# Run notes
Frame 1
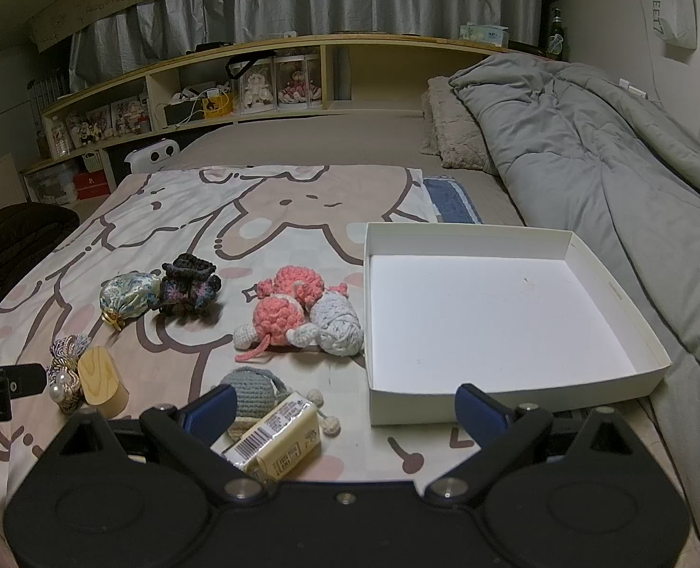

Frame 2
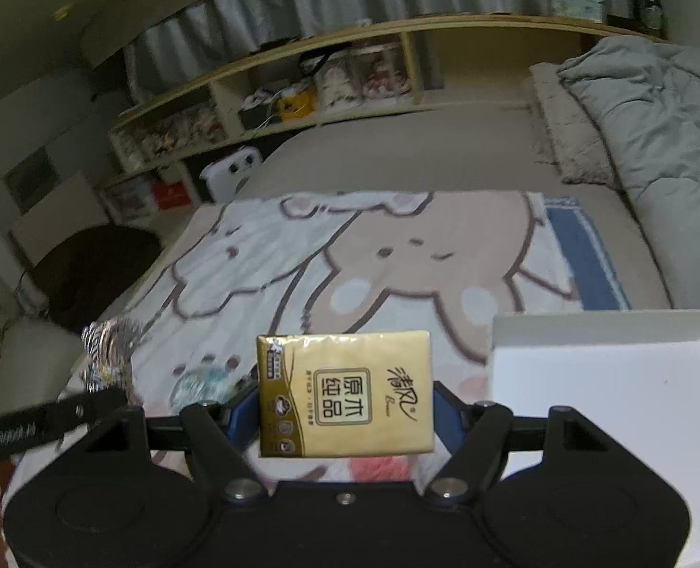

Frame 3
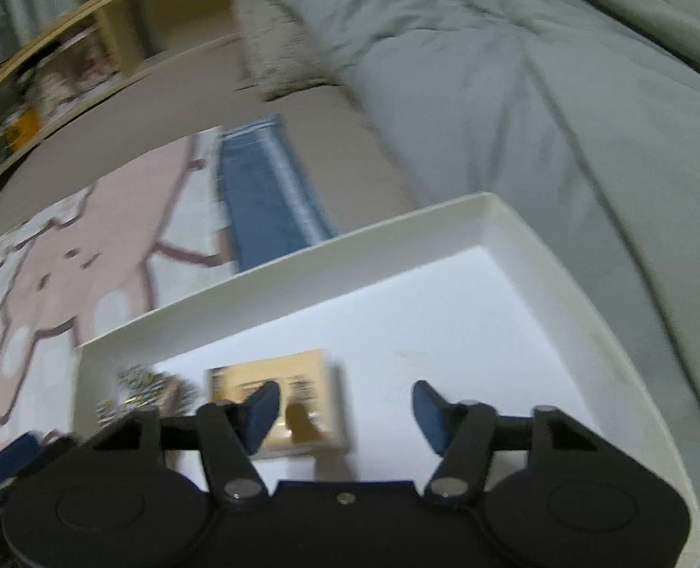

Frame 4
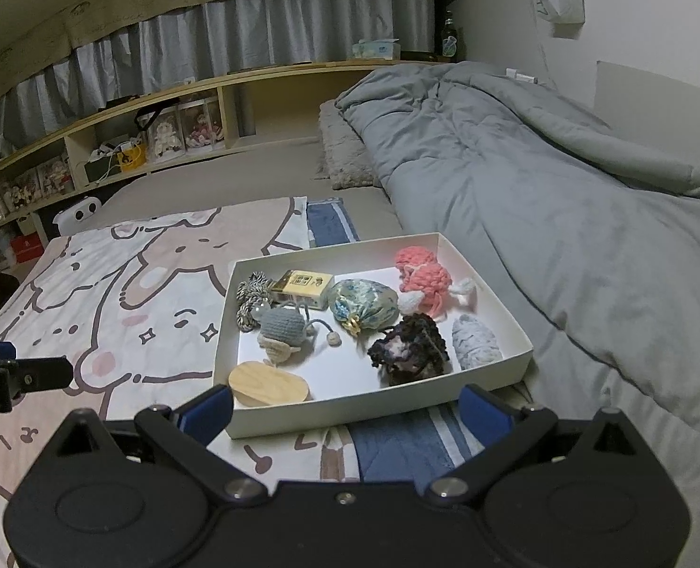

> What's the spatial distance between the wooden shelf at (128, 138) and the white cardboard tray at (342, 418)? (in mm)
~1533 millimetres
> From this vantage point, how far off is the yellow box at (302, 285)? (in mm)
~467 millimetres
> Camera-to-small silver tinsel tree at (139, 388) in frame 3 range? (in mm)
~189 millimetres
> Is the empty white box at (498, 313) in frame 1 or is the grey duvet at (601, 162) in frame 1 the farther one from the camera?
The grey duvet
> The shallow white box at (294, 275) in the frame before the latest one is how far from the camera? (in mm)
~216 millimetres
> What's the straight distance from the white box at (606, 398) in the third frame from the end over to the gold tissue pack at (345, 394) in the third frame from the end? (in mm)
~310 millimetres
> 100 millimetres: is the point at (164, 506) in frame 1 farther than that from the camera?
No
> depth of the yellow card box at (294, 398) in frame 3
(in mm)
~169 millimetres
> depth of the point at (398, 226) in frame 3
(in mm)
~216 millimetres
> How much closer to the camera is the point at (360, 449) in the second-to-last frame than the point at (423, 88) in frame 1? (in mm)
1085 millimetres
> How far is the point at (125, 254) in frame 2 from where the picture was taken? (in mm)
~1070 millimetres
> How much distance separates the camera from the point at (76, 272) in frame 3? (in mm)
~305 millimetres
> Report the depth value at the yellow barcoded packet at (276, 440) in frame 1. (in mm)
~215 millimetres
